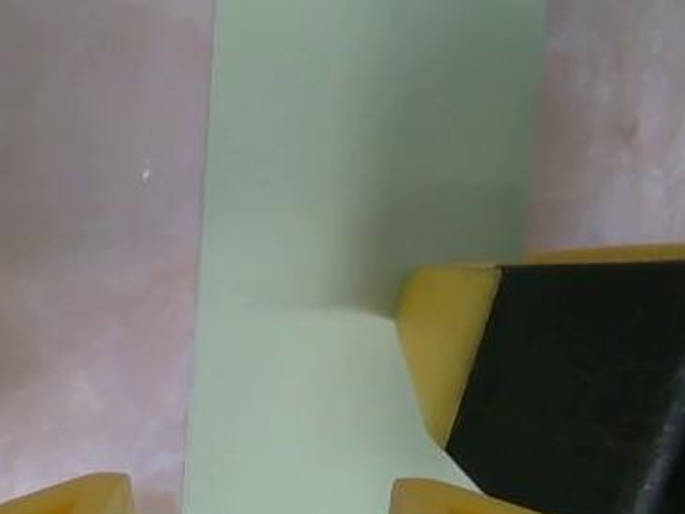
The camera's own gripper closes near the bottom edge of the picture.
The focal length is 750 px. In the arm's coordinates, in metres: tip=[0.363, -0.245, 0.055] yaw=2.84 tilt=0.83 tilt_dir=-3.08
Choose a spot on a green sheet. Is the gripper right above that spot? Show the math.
Green sheet: pixel (376, 63)
Going straight down, the gripper lands at: (91, 418)
Error right in the picture ≈ 0.069 m
Error up in the picture ≈ 0.058 m
Picture right, in the arm's axes = (cos(yaw), sin(yaw)) = (cos(2.84), sin(2.84)) = (-0.955, 0.297)
Picture up, in the arm's axes = (-sin(yaw), cos(yaw)) = (-0.297, -0.955)
Move = error right × picture right + error up × picture up = 0.069 × (-0.955, 0.297) + 0.058 × (-0.297, -0.955) = (-0.083, -0.035) m
New position = tip + move = (0.363, -0.245) + (-0.083, -0.035) = (0.280, -0.280) m
Length of the move = √((-0.083)² + (-0.035)²) = 0.090 m
Lined up (within 0.02 m)? 0.090 ≥ 0.02, so no
